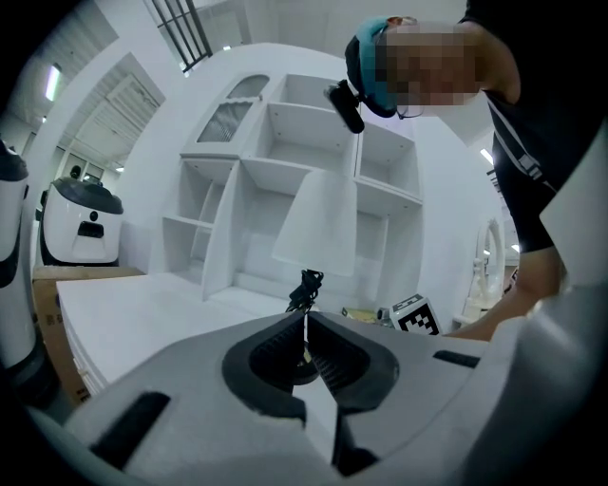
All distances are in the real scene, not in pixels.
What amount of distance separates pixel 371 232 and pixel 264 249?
52.8cm

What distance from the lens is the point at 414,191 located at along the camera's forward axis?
0.479 meters

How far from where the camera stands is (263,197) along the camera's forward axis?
0.670 meters

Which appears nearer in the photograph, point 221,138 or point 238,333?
point 238,333

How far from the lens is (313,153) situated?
0.704m

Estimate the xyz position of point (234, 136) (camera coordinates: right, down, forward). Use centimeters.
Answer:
(-25.8, -38.6, 42.4)

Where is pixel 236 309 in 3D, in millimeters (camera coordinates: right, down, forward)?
(-218, 217, 404)

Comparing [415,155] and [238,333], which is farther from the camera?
[415,155]

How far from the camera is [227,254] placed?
0.512m

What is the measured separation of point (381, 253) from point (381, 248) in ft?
0.094

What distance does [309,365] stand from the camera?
223 millimetres

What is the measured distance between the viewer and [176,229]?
484mm

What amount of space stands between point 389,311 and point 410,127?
84.5 cm

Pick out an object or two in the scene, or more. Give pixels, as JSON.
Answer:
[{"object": "shade", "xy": [318, 223]}]

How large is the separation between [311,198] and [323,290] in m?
0.522

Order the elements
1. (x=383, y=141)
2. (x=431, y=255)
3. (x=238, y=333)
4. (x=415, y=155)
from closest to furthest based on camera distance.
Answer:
(x=238, y=333) → (x=431, y=255) → (x=415, y=155) → (x=383, y=141)

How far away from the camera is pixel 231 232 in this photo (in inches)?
20.04

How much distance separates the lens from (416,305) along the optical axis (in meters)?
0.166
